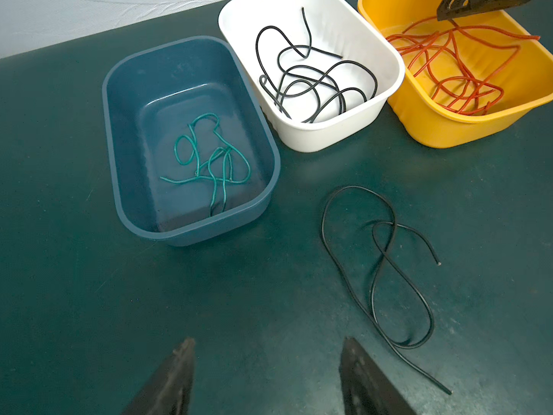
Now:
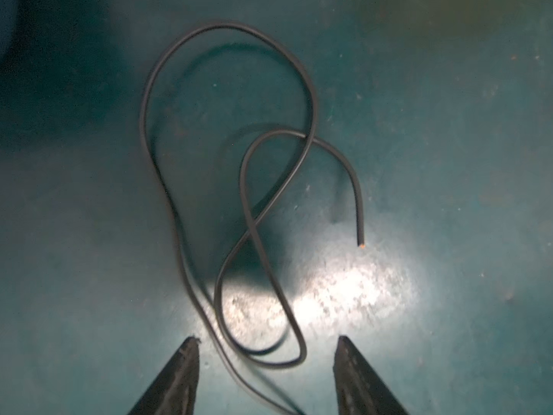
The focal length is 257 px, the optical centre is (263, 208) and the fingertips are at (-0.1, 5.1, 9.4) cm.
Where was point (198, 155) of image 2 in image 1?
[345, 237]
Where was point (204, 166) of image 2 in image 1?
[349, 242]
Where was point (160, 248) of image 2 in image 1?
[335, 285]
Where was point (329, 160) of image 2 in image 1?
[407, 232]
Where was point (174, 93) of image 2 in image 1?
[329, 214]
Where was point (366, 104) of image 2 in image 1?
[414, 207]
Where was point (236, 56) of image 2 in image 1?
[353, 197]
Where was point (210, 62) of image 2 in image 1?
[341, 201]
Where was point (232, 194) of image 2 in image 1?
[365, 253]
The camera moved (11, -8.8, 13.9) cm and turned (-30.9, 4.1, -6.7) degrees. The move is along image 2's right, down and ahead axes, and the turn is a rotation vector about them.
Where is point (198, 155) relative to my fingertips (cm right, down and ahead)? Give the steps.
Match in image 1: (345, 237)
Lens distortion: small
Corrected for the turn = (345, 237) rotated by (30.9, -4.1, 6.7) degrees = (335, 102)
Disparity in x = 335 - 198 = 137 px
Pixels from centre = 335 - 263 = 72 px
Depth = (focal length * move right - pixels from centre * move ahead) / disparity = (257 * 11 - 72 * 13.9) / 137 = (2827 - 1000.8) / 137 = 1826.2 / 137 = 13.3 cm
Right of the camera ~ -3.4 cm
Down from the camera ~ -2.6 cm
Offset = (right, down, depth) - fingertips = (-3.4, -2.6, 13.3) - (-0.1, 5.1, 9.4) = (-3.3, -7.7, 3.9) cm
Between the fingers? no
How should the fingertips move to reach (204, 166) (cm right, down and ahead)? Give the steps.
Match in image 1: (349, 242)
Lens distortion: small
Corrected for the turn = (349, 242) rotated by (30.9, -4.1, 6.7) degrees = (338, 108)
Disparity in x = 338 - 204 = 134 px
Pixels from centre = 338 - 263 = 75 px
Depth = (focal length * move right - pixels from centre * move ahead) / disparity = (257 * 11 - 75 * 13.9) / 134 = (2827 - 1042.5) / 134 = 1784.5 / 134 = 13.3 cm
Right of the camera ~ -3.1 cm
Down from the camera ~ -2.0 cm
Offset = (right, down, depth) - fingertips = (-3.1, -2.0, 13.3) - (-0.1, 5.1, 9.4) = (-3.0, -7.1, 3.9) cm
Between the fingers? no
